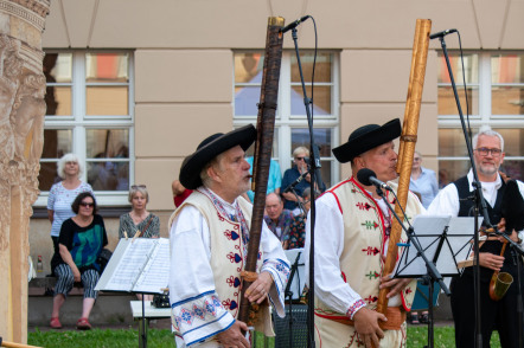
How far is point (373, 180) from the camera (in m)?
10.952
